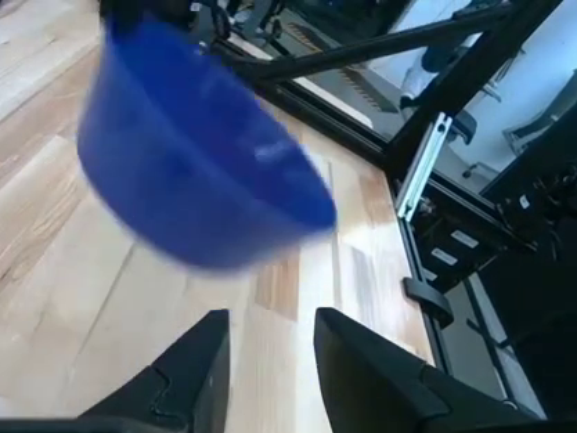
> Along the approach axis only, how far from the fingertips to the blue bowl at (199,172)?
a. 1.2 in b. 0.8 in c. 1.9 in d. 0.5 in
c
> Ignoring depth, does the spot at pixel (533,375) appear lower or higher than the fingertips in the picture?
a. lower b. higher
a
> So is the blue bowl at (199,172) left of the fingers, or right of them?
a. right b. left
b
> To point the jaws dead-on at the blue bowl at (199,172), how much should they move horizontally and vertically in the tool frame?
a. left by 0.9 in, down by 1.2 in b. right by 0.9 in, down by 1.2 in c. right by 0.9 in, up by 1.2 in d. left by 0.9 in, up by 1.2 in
d
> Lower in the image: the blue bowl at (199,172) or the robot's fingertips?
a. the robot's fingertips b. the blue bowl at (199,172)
a
